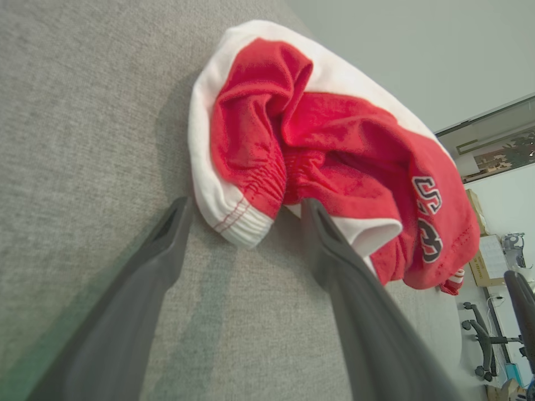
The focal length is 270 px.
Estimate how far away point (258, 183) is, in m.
0.099
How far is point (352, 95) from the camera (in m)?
0.130
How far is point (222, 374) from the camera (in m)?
0.108
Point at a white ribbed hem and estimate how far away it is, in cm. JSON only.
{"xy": [238, 225], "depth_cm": 10.0}
